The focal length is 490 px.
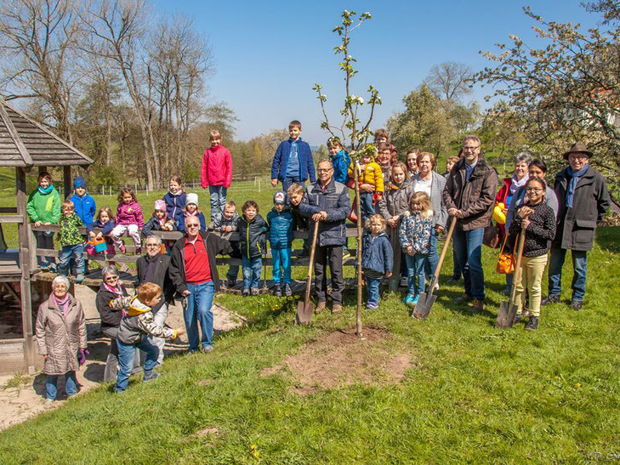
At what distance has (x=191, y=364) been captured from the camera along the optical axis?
264 inches

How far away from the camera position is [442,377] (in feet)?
16.6

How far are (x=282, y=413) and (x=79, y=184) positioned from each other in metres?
7.09

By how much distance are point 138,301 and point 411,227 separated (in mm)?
3881

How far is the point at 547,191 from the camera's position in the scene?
625 centimetres

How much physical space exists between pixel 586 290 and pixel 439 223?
9.01 feet

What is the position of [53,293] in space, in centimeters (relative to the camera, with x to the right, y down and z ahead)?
(-400, 95, 776)

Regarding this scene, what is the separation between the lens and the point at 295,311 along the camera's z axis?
7949 millimetres

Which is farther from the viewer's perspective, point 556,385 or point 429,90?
point 429,90

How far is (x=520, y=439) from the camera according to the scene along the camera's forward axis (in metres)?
4.11

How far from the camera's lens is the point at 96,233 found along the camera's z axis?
900 cm

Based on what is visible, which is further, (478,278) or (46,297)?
(46,297)

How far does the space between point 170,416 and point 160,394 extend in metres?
0.77

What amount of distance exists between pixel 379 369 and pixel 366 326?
1157mm

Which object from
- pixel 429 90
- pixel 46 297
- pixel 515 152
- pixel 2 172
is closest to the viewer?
pixel 46 297

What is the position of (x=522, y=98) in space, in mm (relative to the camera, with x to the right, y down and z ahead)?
(6332, -4001, 14638)

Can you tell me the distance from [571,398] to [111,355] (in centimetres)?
665

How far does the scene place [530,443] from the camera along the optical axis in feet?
13.4

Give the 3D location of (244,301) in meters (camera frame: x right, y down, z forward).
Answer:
(-1.42, 1.49, 10.72)

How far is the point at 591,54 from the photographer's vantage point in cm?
1346

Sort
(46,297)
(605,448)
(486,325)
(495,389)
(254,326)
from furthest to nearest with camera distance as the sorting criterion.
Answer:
(46,297), (254,326), (486,325), (495,389), (605,448)

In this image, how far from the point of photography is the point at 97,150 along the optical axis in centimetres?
4403

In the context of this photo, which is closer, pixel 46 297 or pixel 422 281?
pixel 422 281
